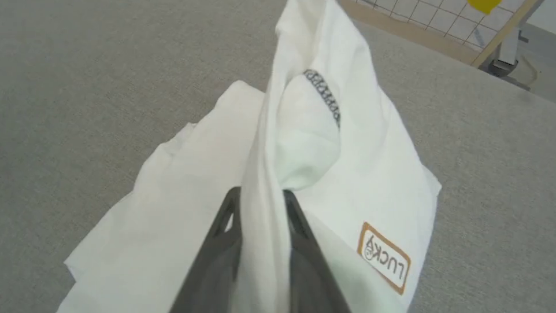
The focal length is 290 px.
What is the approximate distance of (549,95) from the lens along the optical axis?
0.803 meters

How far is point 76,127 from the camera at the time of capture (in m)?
0.220

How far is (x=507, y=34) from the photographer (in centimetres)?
70.3

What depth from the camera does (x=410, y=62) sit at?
0.949 feet

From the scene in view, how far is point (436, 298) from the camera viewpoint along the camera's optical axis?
0.181 metres

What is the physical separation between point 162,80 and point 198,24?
83 millimetres

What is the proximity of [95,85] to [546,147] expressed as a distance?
0.395 m

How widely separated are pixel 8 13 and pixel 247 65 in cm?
29.5

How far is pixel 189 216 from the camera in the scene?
0.616 feet

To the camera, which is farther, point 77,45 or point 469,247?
point 77,45

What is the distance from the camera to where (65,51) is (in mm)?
263

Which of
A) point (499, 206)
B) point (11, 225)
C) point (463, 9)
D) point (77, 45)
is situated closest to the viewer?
point (11, 225)

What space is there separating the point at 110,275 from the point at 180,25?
247 mm

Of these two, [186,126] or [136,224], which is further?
[186,126]

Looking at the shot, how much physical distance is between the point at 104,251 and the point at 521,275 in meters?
0.277

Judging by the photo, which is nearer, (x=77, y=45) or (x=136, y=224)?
(x=136, y=224)

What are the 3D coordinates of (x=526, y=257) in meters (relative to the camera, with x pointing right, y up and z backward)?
(0.168, -0.068, -0.199)

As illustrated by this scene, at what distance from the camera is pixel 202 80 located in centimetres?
25.3

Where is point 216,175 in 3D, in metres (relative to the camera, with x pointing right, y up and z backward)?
(-0.045, -0.014, -0.202)

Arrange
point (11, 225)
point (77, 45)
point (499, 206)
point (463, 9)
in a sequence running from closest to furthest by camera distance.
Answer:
point (11, 225)
point (499, 206)
point (77, 45)
point (463, 9)

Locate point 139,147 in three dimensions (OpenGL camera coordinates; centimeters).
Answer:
(-11.0, 0.7, -21.6)

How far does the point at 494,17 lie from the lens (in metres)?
0.692

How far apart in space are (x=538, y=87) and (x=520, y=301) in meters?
0.879
